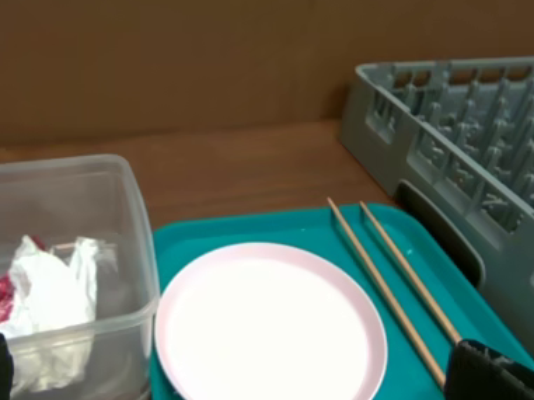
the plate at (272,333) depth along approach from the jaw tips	0.22 metres
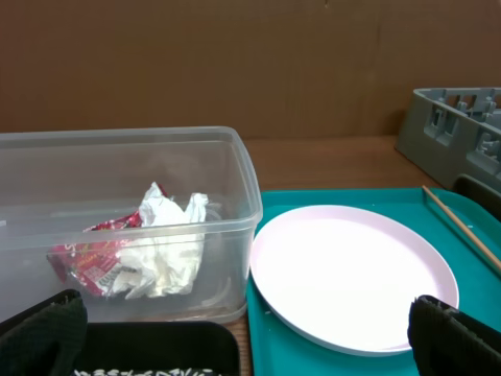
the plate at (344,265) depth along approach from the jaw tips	0.20 metres
